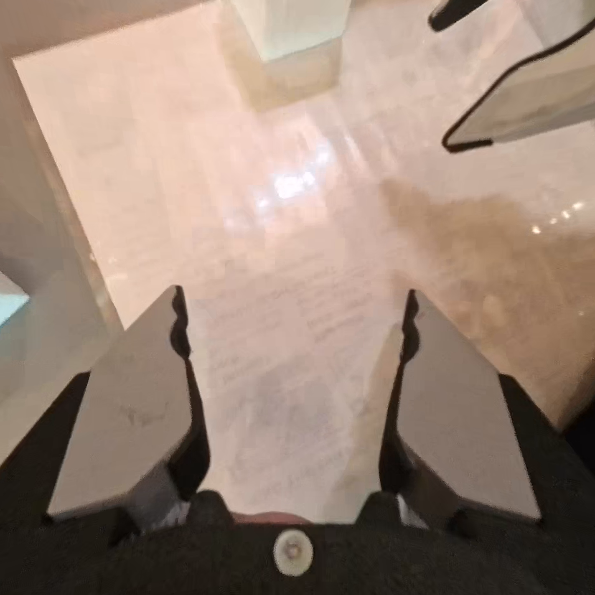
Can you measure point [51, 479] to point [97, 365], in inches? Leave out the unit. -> 1.3
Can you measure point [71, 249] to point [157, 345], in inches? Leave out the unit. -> 4.6
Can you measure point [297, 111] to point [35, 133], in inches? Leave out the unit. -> 5.4
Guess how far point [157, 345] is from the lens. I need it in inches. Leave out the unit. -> 3.7
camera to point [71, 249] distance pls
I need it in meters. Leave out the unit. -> 0.176
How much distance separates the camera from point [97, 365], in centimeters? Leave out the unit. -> 8.8
